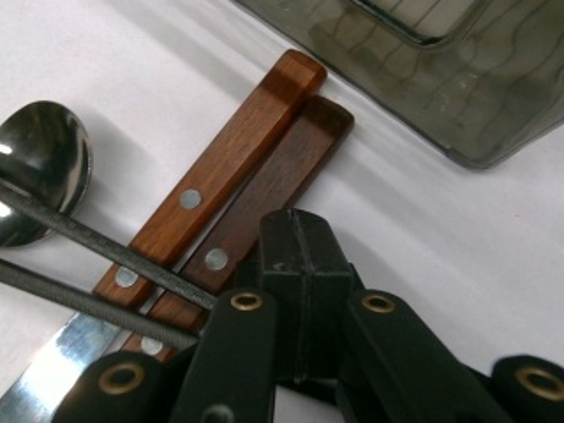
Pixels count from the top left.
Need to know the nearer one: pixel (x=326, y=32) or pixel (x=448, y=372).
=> Pixel (x=448, y=372)
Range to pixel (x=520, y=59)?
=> Approx. 0.09 meters
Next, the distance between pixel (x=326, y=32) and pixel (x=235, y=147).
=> Approx. 0.05 meters
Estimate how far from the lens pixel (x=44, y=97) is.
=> Approx. 0.12 meters
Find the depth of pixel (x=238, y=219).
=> Approx. 0.11 meters
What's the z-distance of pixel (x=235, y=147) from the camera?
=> Approx. 0.11 meters
